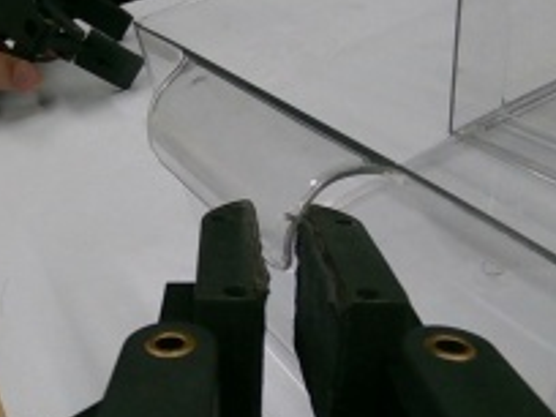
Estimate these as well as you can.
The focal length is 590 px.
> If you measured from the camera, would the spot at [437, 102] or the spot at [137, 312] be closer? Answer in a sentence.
It's the spot at [137, 312].
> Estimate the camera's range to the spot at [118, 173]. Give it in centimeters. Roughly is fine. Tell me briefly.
30 cm.
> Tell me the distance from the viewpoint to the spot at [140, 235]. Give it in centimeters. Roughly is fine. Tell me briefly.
Approximately 26 cm.
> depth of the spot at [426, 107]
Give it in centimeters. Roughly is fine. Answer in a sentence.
I'd say 32 cm.
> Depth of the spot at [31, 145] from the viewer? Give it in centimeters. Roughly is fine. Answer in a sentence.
It's roughly 34 cm from the lens.
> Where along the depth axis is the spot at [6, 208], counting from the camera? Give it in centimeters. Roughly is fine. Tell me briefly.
29 cm.
